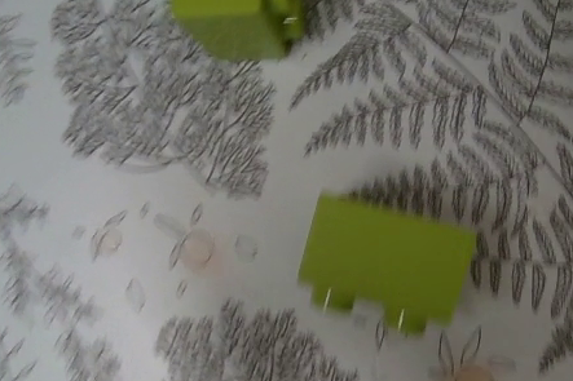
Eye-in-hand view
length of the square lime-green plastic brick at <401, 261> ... 1.2 inches
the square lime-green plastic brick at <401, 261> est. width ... 0.7 inches
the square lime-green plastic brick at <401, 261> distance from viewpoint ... 3.9 inches
